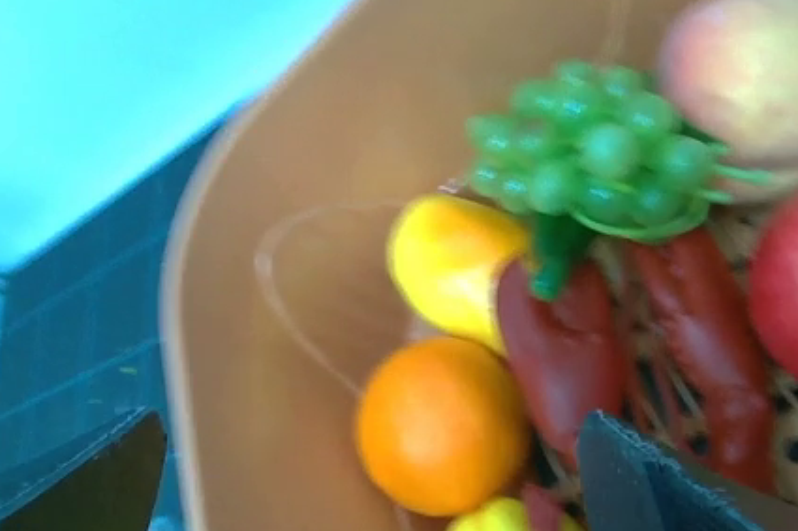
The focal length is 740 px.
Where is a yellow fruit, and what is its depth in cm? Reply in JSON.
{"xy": [449, 248], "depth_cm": 32.7}
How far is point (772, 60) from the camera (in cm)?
24.9
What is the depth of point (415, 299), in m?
0.336
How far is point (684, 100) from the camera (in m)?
0.261
